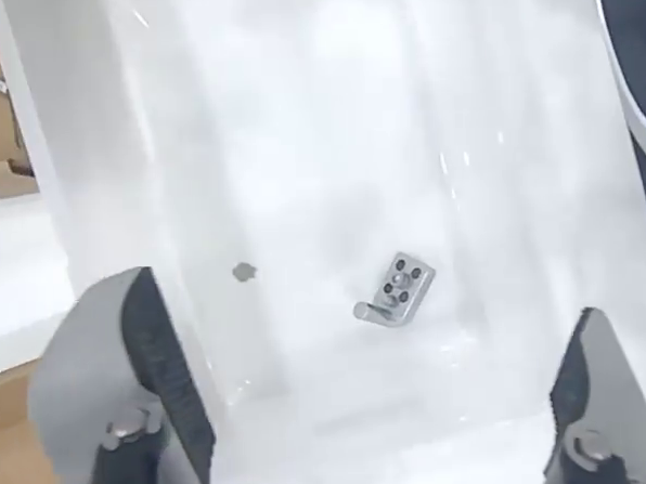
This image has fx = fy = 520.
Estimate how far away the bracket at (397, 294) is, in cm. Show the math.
Physical size ≈ 4.6 cm
Edge pixels: (374, 324), (424, 262)
Apparent size = √((424 − 374)² + (324 − 262)²) = 80 px
Depth = focal length × physical size / apparent size = 520 × 4.6 / 80 = 29.9 cm
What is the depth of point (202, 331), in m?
0.310
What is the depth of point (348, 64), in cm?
29.0
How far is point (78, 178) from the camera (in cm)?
23.4
